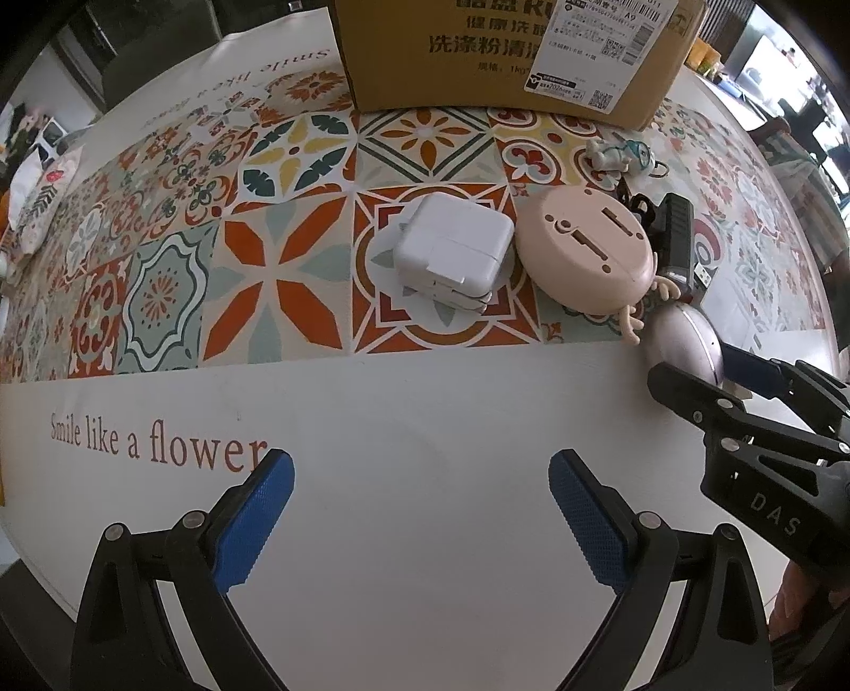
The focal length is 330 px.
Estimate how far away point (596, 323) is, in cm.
14.5
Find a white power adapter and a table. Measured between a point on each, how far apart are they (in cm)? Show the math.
White power adapter: at (452, 250), depth ≈ 12.4 cm
Table: at (425, 404), depth ≈ 14.0 cm
Difference in the image plane ≈ 6.3 cm
Depth difference = 14.0 - 12.4 = 1.6 cm
Straight-line distance = √(difference in the image plane² + depth difference²) = √(6.3² + 1.6²) = 6.5 cm
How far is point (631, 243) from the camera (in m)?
0.12
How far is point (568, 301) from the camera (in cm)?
12.5
